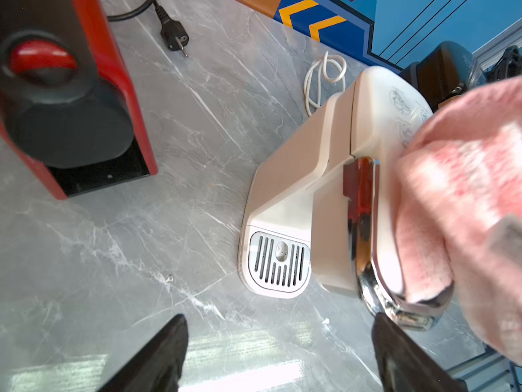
### Placing a thin print of this photo face up on a lightbox and looking down, which side would the fluffy pink cloth at <511, 151> appear on: left or right?
right

### After the wrist spins the camera 360 degrees about its viewing axis, where does the fluffy pink cloth at <511, 151> appear, left or right?
right

